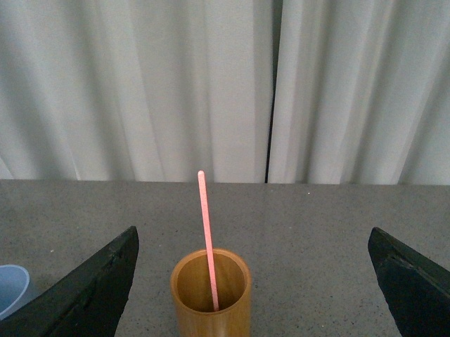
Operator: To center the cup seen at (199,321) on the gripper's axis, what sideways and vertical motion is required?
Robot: 1.2in to the left / 6.7in down
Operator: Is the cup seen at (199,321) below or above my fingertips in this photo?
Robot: below
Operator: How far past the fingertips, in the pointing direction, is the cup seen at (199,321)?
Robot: 2.9in
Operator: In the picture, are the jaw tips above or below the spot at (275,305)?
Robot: above
